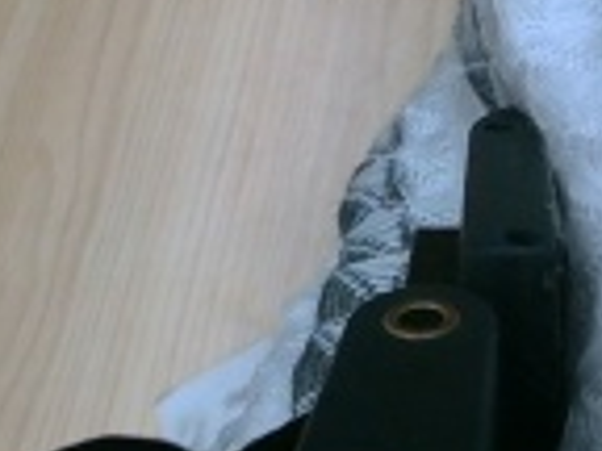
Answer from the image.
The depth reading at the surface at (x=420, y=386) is 2.7 inches.
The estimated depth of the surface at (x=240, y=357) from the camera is 9.6 inches.
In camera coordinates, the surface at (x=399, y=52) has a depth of 9.8 inches.
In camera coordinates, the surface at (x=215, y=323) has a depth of 9.8 inches.
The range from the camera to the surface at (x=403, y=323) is 3.1 inches.
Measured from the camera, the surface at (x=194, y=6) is 10.9 inches away.
